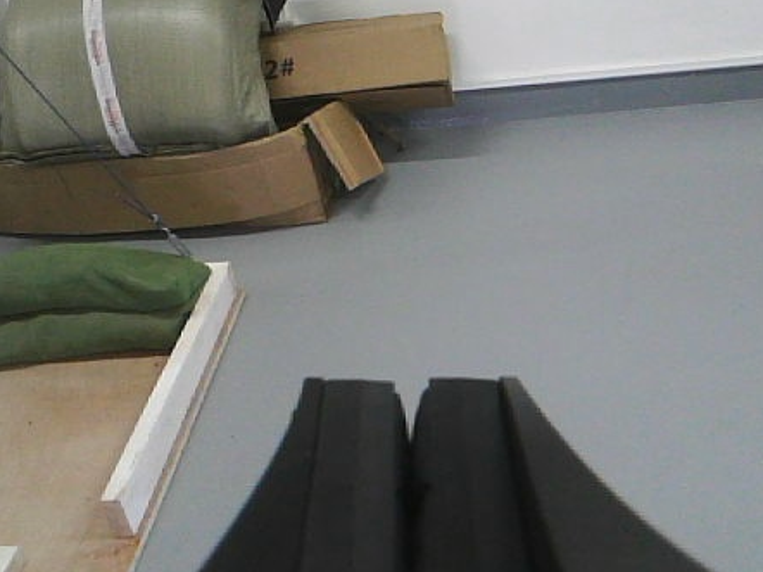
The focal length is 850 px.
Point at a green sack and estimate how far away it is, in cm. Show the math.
Pixel: (78, 275)
Edges: (78, 243), (80, 309)
Apparent size = sqrt((80 - 78)**2 + (309 - 243)**2) = 66 px
Real size ~ 13.4 cm
Distance = focal length * real size / apparent size = 850 * 13.4 / 66 = 172.6 cm
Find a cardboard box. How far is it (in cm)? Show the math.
Pixel: (382, 64)
Edges: (352, 21), (360, 109)
Apparent size = sqrt((360 - 352)**2 + (109 - 21)**2) = 88 px
Real size ~ 23.7 cm
Distance = focal length * real size / apparent size = 850 * 23.7 / 88 = 228.9 cm
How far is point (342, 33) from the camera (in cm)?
220.8
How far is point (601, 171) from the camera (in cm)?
217.3
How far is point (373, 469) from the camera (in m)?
0.112
